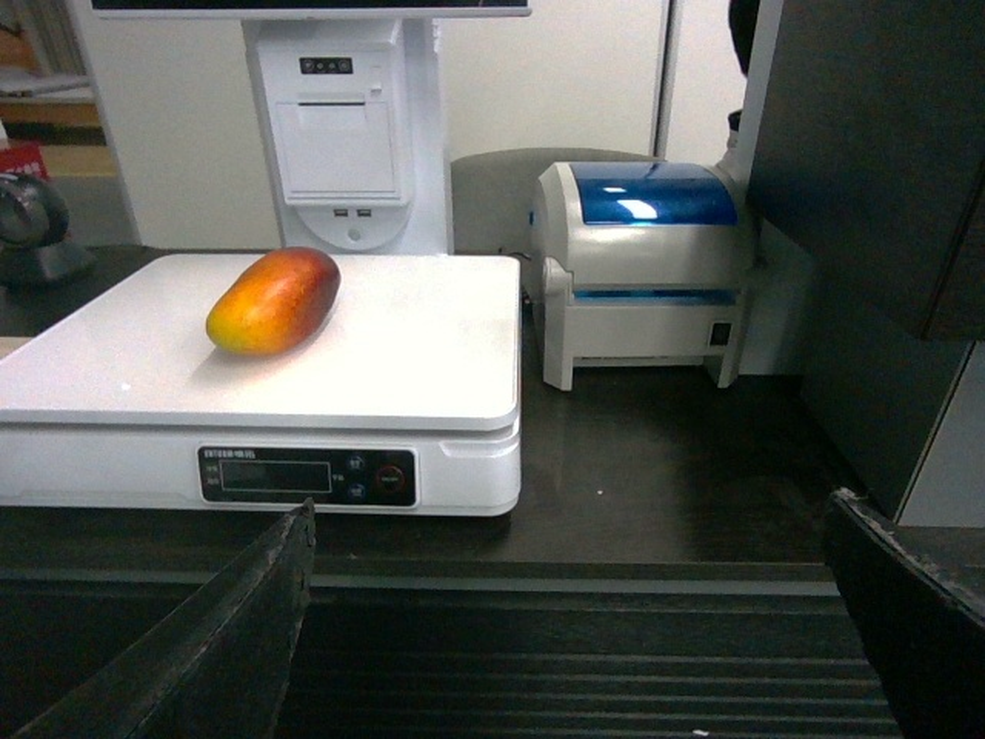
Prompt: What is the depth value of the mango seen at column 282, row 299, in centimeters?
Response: 40.3

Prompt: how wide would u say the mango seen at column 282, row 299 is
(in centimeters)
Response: 6.0

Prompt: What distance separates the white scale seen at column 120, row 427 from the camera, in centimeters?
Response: 37.2

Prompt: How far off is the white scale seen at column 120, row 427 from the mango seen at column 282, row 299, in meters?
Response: 0.122

